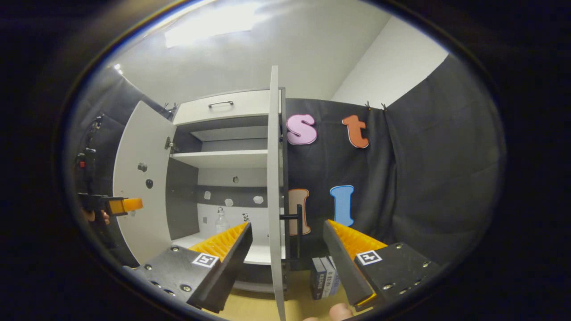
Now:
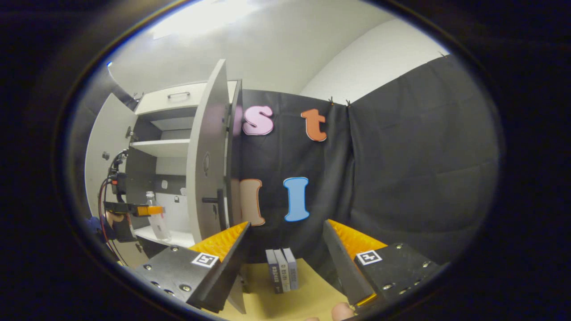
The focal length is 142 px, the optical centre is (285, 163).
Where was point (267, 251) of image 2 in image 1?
[314, 259]
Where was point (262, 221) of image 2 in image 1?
[308, 230]
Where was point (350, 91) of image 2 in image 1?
[383, 94]
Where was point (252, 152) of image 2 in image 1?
[298, 162]
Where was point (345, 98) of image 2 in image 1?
[381, 102]
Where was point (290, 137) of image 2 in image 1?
[334, 145]
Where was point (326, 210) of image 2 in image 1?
[370, 217]
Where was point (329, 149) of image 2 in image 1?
[372, 155]
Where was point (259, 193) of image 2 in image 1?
[306, 202]
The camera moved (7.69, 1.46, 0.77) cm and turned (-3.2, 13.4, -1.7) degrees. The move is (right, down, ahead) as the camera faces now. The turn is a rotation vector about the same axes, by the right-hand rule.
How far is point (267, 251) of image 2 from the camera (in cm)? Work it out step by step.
Same point in image 1: (314, 259)
Lens distortion: too large to triangulate
Depth by eye ≈ 53.8 cm
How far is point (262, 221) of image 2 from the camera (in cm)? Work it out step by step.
Same point in image 1: (308, 230)
Lens distortion: too large to triangulate
Depth by eye ≈ 75.7 cm
